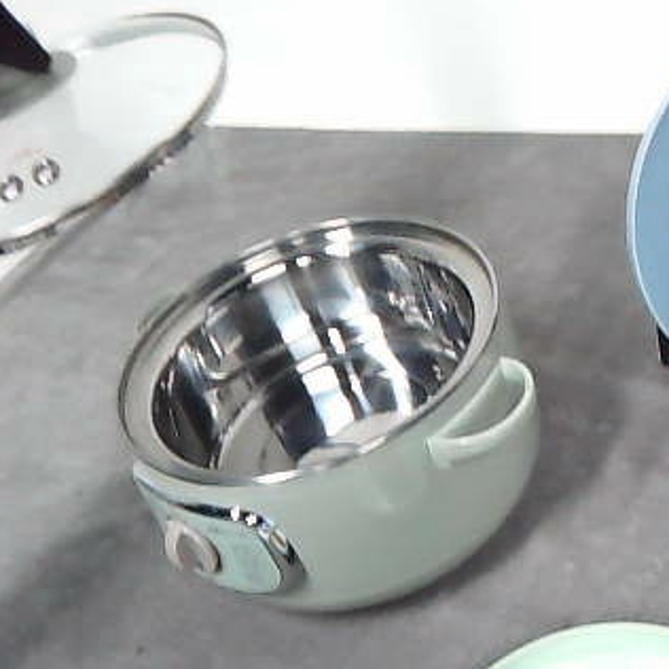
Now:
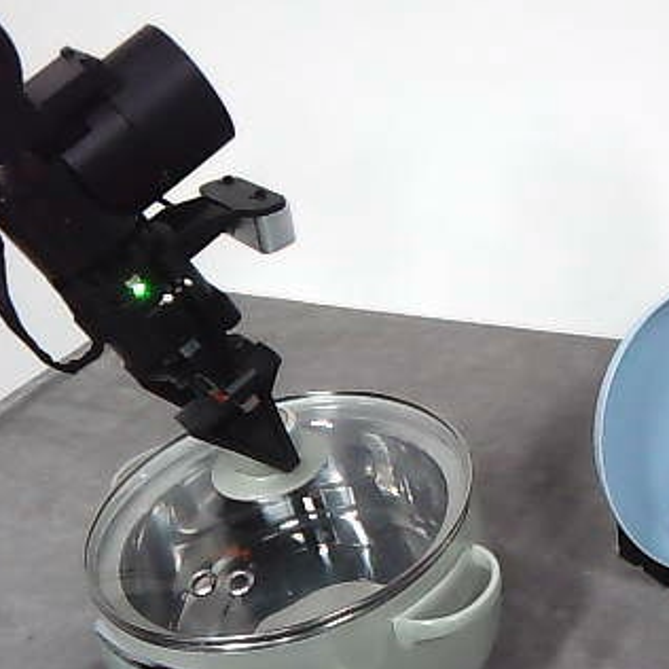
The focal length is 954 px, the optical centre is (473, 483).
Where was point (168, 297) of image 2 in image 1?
moved
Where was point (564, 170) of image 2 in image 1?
out of view
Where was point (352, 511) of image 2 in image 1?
[379, 339]
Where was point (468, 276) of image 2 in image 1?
[483, 79]
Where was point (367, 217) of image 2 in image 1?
[368, 23]
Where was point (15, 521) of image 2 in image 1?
[49, 382]
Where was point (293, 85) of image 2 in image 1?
out of view
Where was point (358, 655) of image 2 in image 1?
[397, 479]
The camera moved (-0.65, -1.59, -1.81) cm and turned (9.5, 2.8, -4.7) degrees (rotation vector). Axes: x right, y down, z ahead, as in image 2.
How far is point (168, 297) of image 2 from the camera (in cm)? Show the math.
In image 1: it moved, so can't triangulate
Depth by eye ≈ 46.0 cm
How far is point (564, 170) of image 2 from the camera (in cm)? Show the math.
In image 1: out of view, so can't triangulate
Depth by eye ≈ 89.2 cm
